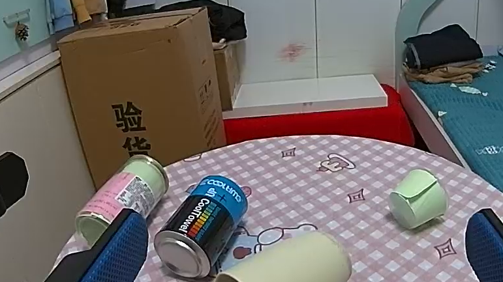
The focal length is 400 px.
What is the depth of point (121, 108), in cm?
116.2
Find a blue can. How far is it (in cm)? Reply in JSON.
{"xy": [202, 227], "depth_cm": 37.4}
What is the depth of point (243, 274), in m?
0.287
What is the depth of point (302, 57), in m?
1.886
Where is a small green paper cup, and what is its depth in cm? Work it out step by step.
Pixel: (417, 198)
Edge pixels: (393, 216), (440, 184)
Span in the image = sqrt((440 - 393)^2 + (216 - 184)^2) = 57 px
True span ≈ 6.4 cm
Depth = focal length * true span / span in the image = 400 * 6.4 / 57 = 44.9 cm
